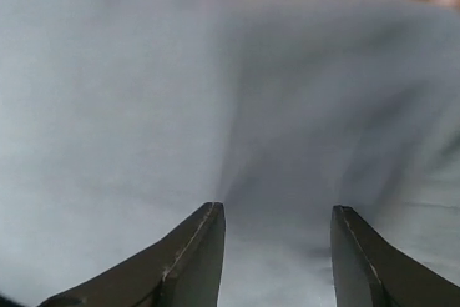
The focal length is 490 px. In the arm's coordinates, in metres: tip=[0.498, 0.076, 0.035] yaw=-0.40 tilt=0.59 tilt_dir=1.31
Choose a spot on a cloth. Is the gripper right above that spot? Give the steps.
Cloth: pixel (84, 91)
Spot straight below the gripper: (279, 198)
Error right in the picture: about -0.064 m
Error up in the picture: about 0.035 m
Picture right, in the arm's axes = (cos(yaw), sin(yaw)) = (cos(-0.40), sin(-0.40)) = (0.921, -0.389)
Picture up, in the arm's axes = (-sin(yaw), cos(yaw)) = (0.389, 0.921)
Move = error right * picture right + error up * picture up = -0.064 * (0.921, -0.389) + 0.035 * (0.389, 0.921) = (-0.045, 0.057) m
New position = tip + move = (0.498, 0.076) + (-0.045, 0.057) = (0.453, 0.133) m
Length of the move = sqrt((-0.045)^2 + 0.057^2) = 0.073 m
Lined up (within 0.02 m)? 0.073 >= 0.02, so no
